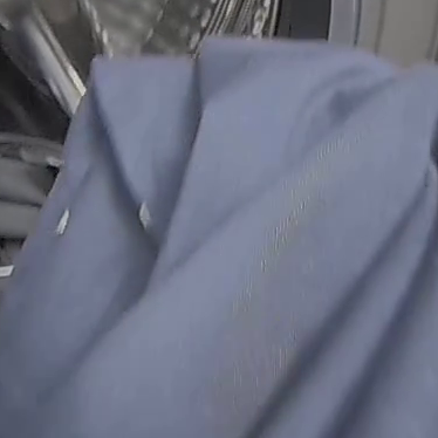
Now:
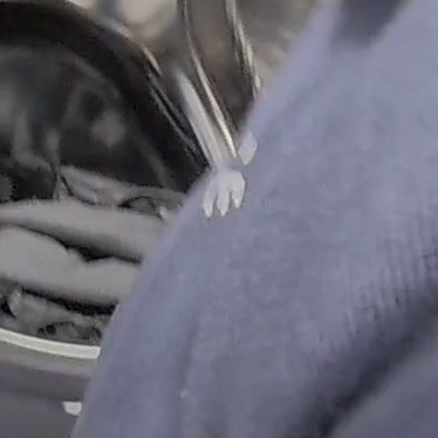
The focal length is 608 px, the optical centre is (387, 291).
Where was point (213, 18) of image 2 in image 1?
out of view
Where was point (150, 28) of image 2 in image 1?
out of view
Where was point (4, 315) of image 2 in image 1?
out of view
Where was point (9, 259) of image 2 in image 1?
out of view
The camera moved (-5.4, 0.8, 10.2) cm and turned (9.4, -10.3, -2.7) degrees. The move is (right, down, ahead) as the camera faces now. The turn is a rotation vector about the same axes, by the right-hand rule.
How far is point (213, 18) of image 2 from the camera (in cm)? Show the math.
Same point in image 1: out of view, so can't triangulate
Depth by eye ≈ 39.9 cm
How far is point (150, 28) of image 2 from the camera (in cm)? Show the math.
Same point in image 1: out of view, so can't triangulate
Depth by eye ≈ 38.3 cm
